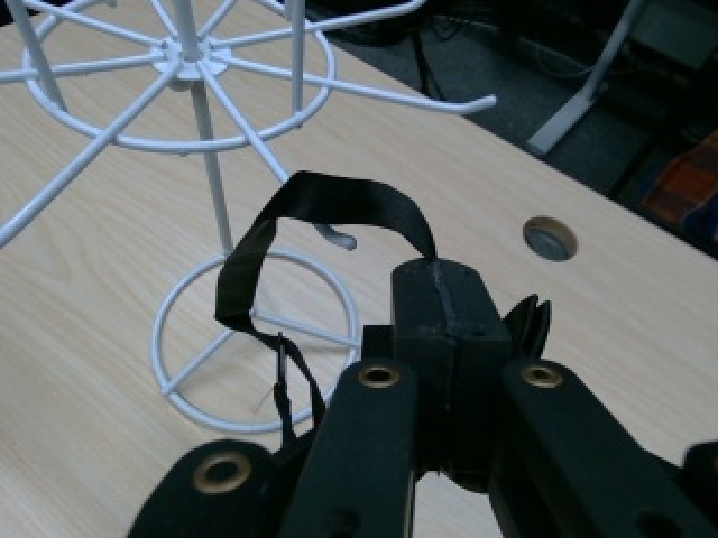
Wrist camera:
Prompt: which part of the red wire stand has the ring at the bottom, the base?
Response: Yes, the base, but the stand is white.

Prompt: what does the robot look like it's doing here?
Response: It seems to be hanging an item with a black strap on the wire stand, or taking it off.

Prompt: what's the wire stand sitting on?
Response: A light wood-look desk.

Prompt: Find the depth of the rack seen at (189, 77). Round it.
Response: About 7 in.

